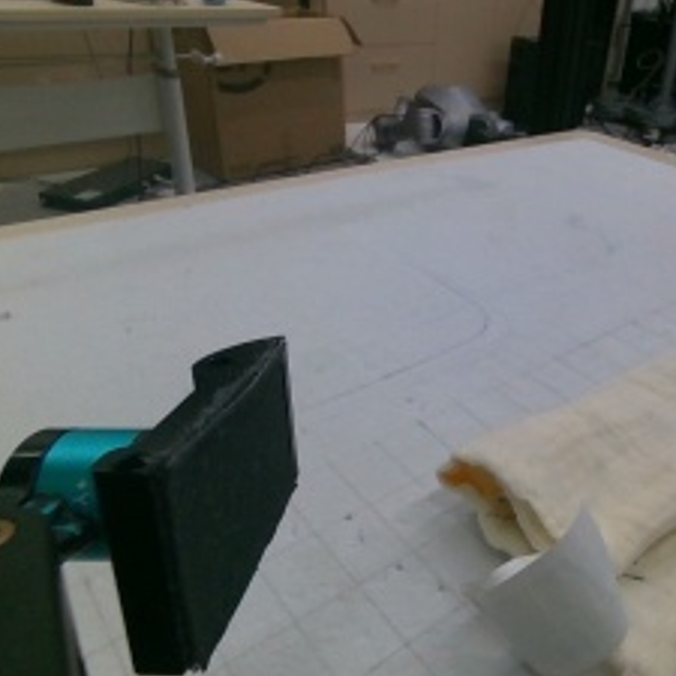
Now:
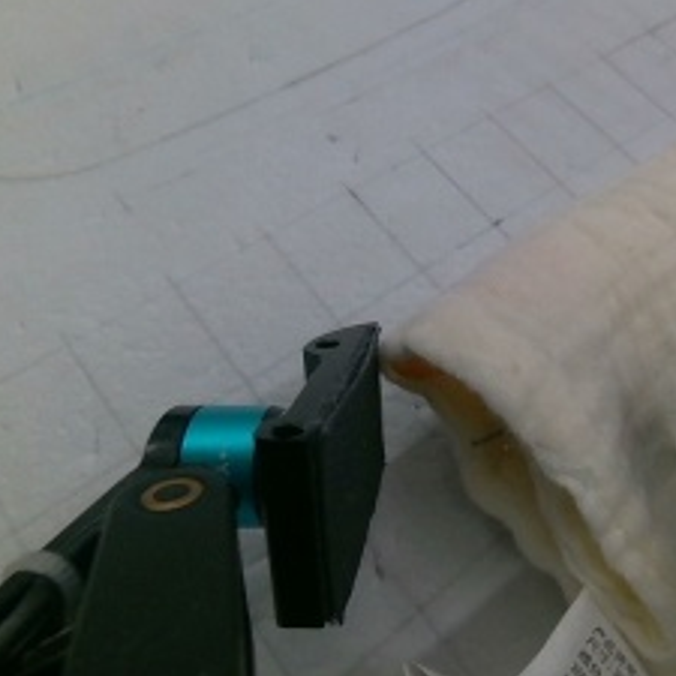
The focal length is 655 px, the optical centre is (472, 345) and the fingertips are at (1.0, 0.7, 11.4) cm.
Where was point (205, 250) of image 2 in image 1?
[346, 449]
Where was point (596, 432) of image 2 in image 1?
[543, 482]
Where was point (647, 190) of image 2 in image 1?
[573, 405]
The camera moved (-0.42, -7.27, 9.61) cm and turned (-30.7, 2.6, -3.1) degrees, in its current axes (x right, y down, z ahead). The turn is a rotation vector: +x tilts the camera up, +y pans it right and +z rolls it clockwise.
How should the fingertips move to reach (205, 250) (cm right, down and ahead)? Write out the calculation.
In image 1: (346, 449)
Lens distortion: small
Corrected for the turn = (346, 449) rotated by (30.7, -2.6, 3.1) degrees = (309, 75)
Shift in y = 75 - 250 = -175 px
Pixels from centre = 75 - 345 = -270 px
Depth = (focal length * move down - pixels from centre * move ahead) / shift = (655 * (-7.27) - (-270) * 9.61) / (-175) = (-4761.85 - (-2594.7)) / (-175) = -2167.15 / (-175) = 12.4 cm
Right of the camera = (x - centre x) * depth / focal length = (205 - 472) * 12.4 / 655 = -5.1 cm
Down from the camera = (y - centre y) * depth / focal length = (250 - 345) * 12.4 / 655 = -1.8 cm
Offset = (right, down, depth) - fingertips = (-5.1, -1.8, 12.4) - (1.0, 0.7, 11.4) = (-6.1, -2.5, 1.0) cm
If I closed now, would that point be between the fingertips? no
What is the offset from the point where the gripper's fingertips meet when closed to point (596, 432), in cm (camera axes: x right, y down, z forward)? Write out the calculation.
In image 1: (543, 482)
Lens distortion: small
Corrected for the turn = (543, 482) rotated by (30.7, -2.6, 3.1) degrees = (516, 124)
Shift in y = 124 - 432 = -308 px
Pixels from centre = 124 - 345 = -221 px
Depth = (focal length * move down - pixels from centre * move ahead) / shift = (655 * (-7.27) - (-221) * 9.61) / (-308) = (-4761.85 - (-2123.81)) / (-308) = -2638.04 / (-308) = 8.6 cm
Right of the camera = (x - centre x) * depth / focal length = (596 - 472) * 8.6 / 655 = 1.6 cm
Down from the camera = (y - centre y) * depth / focal length = (432 - 345) * 8.6 / 655 = 1.1 cm
Offset = (right, down, depth) - fingertips = (1.6, 1.1, 8.6) - (1.0, 0.7, 11.4) = (0.6, 0.4, -2.8) cm
If I closed now, would that point be between the fingertips? maybe
